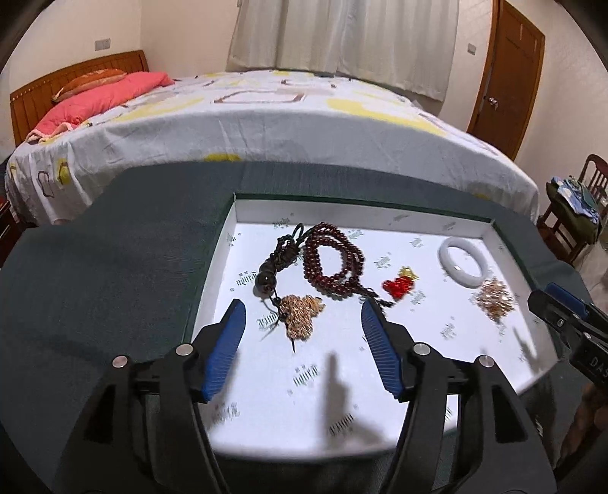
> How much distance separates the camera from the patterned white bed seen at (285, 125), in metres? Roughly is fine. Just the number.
0.37
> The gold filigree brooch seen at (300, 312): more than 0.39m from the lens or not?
no
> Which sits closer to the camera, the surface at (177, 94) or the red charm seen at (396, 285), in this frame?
red charm seen at (396, 285)
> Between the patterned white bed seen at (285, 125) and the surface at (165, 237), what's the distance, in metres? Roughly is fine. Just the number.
0.28
